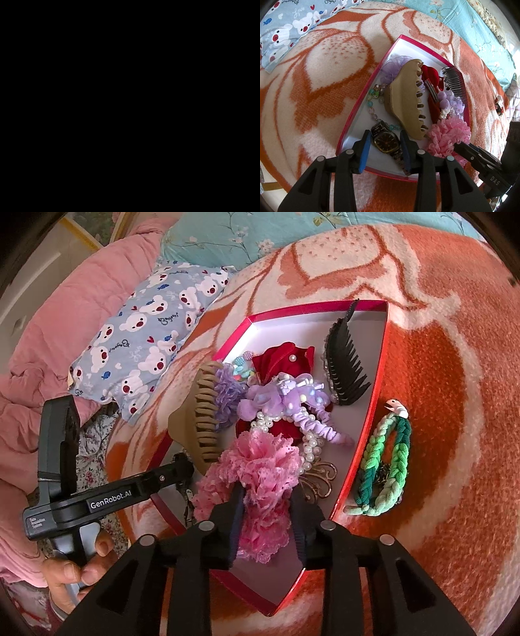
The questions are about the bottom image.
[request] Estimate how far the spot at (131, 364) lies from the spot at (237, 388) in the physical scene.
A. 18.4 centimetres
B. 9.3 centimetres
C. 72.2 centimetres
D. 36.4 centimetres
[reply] D. 36.4 centimetres
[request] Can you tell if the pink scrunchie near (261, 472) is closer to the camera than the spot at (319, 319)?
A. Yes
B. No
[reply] A. Yes
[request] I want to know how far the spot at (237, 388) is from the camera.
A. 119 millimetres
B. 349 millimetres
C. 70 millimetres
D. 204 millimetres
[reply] D. 204 millimetres
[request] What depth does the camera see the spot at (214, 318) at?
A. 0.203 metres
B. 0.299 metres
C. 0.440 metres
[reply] C. 0.440 metres
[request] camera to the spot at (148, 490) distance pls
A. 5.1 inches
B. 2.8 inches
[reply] A. 5.1 inches
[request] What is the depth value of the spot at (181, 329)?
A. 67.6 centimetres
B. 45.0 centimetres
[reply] B. 45.0 centimetres
